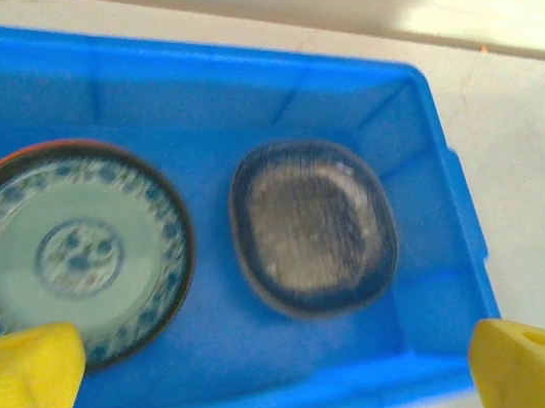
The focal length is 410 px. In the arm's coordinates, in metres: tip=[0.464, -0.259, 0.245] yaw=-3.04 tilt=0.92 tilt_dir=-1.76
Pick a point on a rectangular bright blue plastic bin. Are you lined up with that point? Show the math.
Rectangular bright blue plastic bin: at (238, 369)
Going straight down, the gripper lands at: (167, 361)
Offset right in the image ~ 0.052 m
Offset up in the image ~ -0.005 m
Image right, in the arm's axes = (cos(yaw), sin(yaw)) = (cos(-3.04), sin(-3.04)) = (-0.995, -0.101)
Image up, in the arm's axes = (-sin(yaw), cos(yaw)) = (0.101, -0.995)
Move = offset right * image right + offset up * image up = 0.052 * (-0.995, -0.101) + (-0.005) * (0.101, -0.995) = (-0.052, 0.000) m
New position = tip + move = (0.464, -0.259) + (-0.052, 0.000) = (0.412, -0.259) m
Distance to move = sqrt((-0.052)**2 + 0.000**2) = 0.052 m
Lined up (within 0.02 m)? 0.052 >= 0.02, so no
